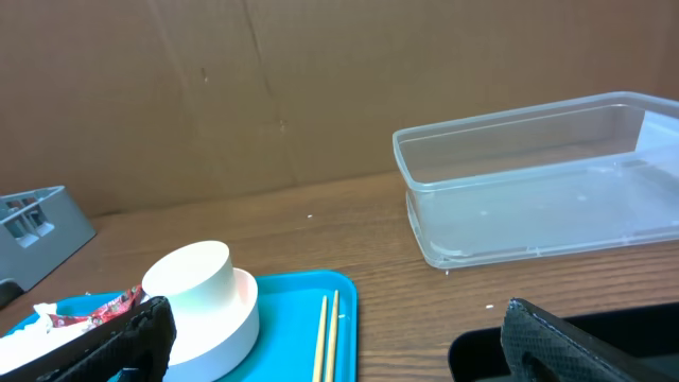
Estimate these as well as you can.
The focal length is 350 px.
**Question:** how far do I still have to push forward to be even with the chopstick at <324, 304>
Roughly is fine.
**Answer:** 20 cm from the fingertips.

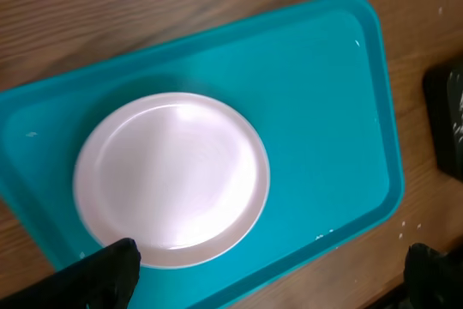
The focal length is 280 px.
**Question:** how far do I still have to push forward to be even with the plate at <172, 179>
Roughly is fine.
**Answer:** 17 cm from the fingertips.

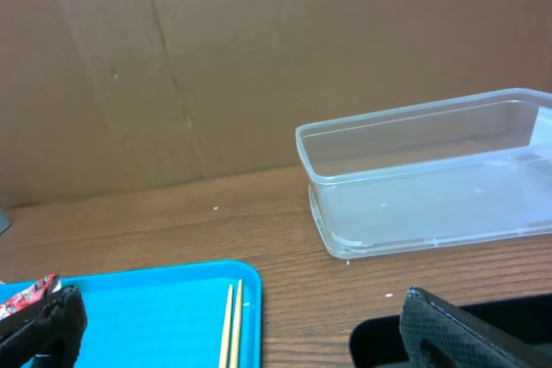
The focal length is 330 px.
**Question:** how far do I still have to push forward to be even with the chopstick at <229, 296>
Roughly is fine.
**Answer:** 20 cm from the fingertips.

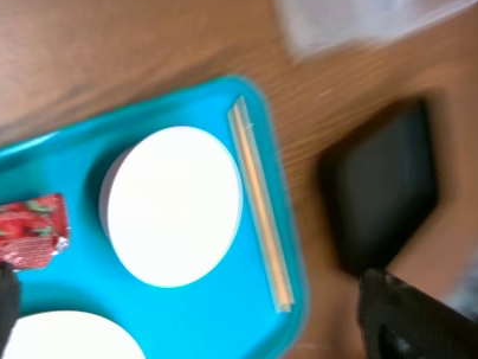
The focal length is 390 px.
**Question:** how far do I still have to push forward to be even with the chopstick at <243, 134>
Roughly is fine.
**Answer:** 29 cm from the fingertips.

